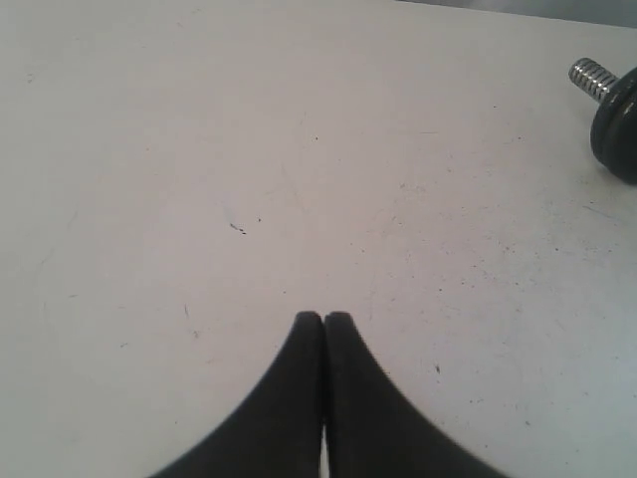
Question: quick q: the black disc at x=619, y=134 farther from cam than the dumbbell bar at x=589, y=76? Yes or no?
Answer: no

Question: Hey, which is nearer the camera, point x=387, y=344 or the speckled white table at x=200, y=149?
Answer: point x=387, y=344

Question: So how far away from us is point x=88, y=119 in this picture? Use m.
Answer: 0.372m

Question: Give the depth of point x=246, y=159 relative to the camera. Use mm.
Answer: 358mm

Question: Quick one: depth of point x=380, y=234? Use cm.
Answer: 31.7cm

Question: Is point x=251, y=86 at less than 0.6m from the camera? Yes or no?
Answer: yes

